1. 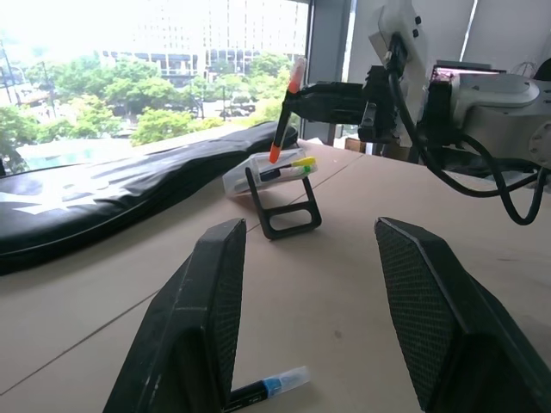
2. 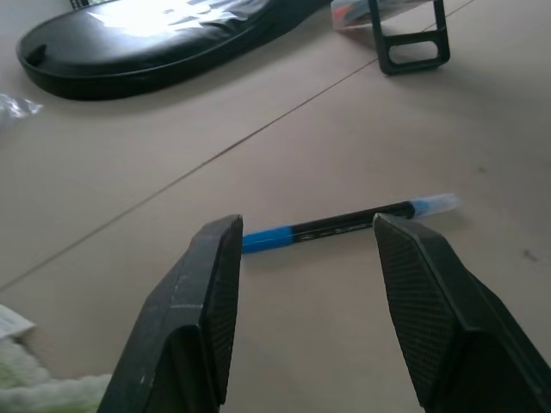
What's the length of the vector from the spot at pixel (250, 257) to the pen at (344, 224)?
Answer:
58 mm.
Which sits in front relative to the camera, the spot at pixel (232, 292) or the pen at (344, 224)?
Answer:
The spot at pixel (232, 292).
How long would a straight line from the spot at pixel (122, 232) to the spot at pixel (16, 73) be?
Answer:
294 mm.
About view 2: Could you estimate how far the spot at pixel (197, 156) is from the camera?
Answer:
252 mm.
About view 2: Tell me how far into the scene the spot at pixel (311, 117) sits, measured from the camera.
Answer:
284 mm.
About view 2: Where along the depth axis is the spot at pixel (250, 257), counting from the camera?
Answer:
192 mm.
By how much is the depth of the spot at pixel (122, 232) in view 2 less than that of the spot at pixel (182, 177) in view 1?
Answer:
235 mm.
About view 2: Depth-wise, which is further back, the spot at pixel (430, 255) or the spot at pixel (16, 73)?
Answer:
The spot at pixel (16, 73).
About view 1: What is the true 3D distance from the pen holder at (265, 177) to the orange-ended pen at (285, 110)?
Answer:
112 mm.
